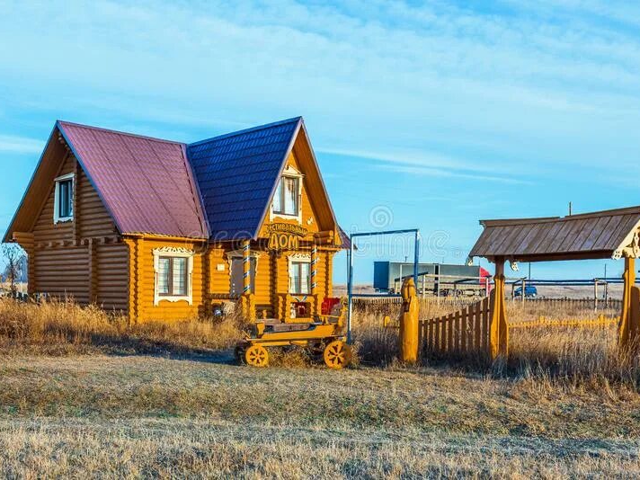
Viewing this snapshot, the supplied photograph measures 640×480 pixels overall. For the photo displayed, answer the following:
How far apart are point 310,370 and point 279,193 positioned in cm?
1236

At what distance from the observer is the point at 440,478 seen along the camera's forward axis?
22.7 feet

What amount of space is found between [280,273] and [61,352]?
11142 millimetres

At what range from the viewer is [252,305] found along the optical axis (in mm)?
24036

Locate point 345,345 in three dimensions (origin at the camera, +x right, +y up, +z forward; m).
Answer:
(0.48, -2.00, 15.51)

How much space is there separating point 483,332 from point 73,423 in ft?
27.3

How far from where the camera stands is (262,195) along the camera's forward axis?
79.8ft

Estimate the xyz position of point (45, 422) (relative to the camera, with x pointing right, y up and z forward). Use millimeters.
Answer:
(-3243, -2149, 9687)

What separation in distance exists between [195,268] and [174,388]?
1350cm

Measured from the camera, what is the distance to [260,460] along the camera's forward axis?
7.38 metres

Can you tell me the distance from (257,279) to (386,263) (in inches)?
1222

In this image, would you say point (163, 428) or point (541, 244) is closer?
point (163, 428)

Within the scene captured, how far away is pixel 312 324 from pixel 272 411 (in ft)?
17.3

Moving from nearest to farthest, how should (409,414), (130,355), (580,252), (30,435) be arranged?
(30,435) < (409,414) < (580,252) < (130,355)

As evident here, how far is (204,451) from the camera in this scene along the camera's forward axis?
773cm

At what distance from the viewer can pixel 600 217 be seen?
1447 centimetres

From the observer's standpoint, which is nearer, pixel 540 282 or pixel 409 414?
pixel 409 414

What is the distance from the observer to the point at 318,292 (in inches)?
1141

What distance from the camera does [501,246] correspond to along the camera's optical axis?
1553 cm

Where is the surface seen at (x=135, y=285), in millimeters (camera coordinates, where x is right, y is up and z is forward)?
(-5271, -1295, 23402)

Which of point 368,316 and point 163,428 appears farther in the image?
point 368,316

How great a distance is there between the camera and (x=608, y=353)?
13458mm

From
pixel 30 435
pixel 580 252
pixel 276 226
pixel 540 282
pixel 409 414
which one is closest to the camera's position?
pixel 30 435
